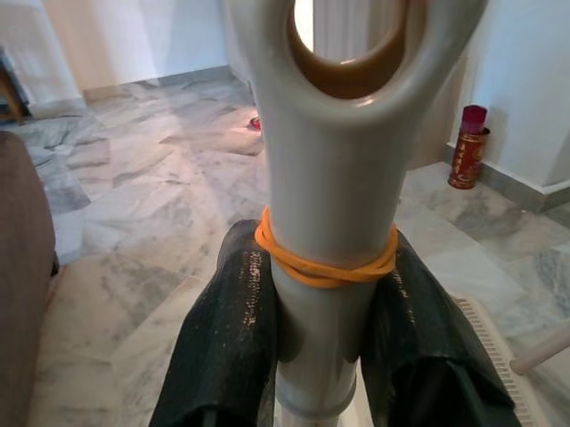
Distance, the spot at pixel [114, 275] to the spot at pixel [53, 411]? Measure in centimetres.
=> 41.5 centimetres
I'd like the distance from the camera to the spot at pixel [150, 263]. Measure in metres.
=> 1.200 metres
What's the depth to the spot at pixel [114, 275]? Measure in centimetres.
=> 117.0 centimetres
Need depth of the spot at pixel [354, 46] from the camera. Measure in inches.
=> 49.2 inches
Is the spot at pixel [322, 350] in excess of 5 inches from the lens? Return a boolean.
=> false
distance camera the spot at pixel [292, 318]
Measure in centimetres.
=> 6.8 centimetres
